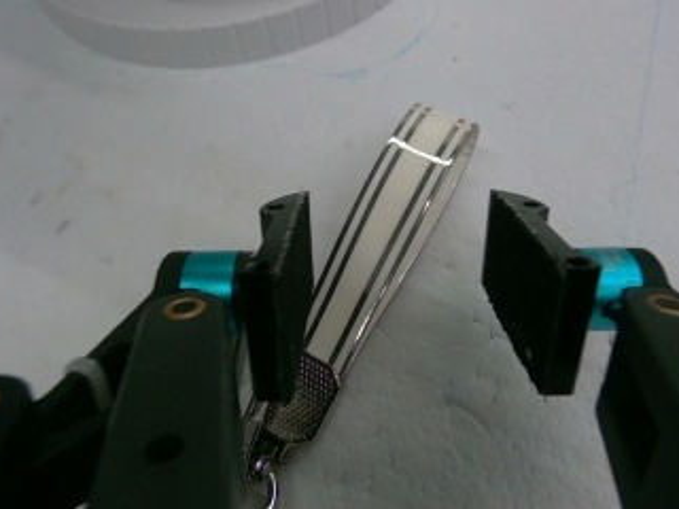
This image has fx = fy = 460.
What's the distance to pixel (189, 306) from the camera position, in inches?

2.8 in

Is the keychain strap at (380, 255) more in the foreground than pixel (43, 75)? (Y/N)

Y

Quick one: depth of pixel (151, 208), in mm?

135 mm

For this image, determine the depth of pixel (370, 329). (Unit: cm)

10.5 cm

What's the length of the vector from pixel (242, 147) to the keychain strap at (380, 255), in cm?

6.3 cm

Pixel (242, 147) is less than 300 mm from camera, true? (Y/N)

Y

